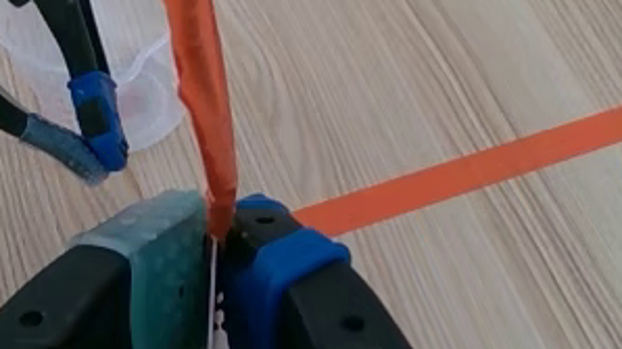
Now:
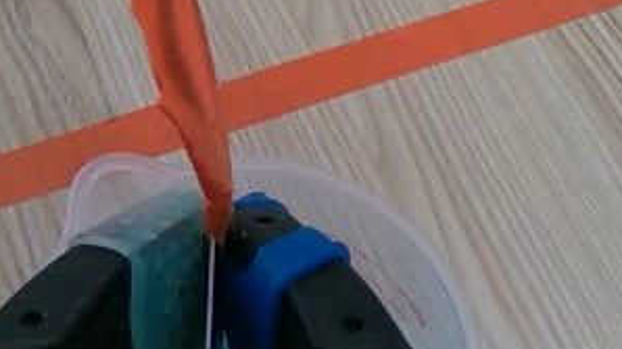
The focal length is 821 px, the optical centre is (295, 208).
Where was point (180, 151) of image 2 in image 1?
hidden
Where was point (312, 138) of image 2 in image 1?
hidden
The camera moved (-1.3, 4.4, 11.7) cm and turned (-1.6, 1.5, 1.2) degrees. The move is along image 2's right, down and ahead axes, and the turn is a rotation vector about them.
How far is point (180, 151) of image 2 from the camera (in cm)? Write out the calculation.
Match in image 1: hidden, so can't triangulate
Depth by eye ≈ 27.7 cm
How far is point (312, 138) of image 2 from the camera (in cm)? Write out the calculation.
Match in image 1: hidden, so can't triangulate
Depth by eye ≈ 28.2 cm
